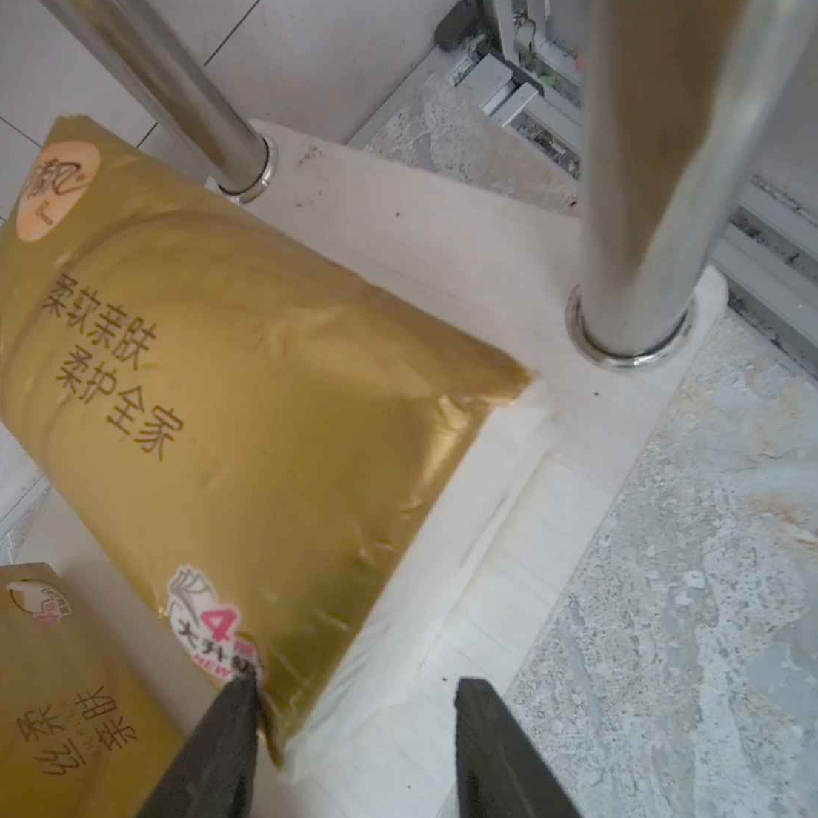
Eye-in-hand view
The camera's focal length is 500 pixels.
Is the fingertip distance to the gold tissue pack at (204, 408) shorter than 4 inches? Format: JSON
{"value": true}
